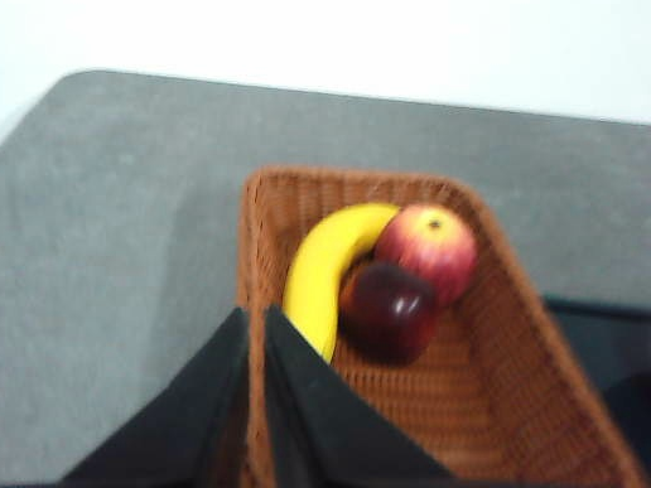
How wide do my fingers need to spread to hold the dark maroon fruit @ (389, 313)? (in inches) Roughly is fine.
The dark maroon fruit @ (389, 313): about 2 in.
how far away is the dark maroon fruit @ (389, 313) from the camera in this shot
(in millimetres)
354 mm from the camera.
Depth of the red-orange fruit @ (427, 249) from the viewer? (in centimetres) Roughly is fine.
Maybe 39 cm.
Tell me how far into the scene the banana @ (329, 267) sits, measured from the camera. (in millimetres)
The banana @ (329, 267) sits about 400 mm away.
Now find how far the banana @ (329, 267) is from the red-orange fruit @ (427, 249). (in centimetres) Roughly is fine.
The distance is about 7 cm.
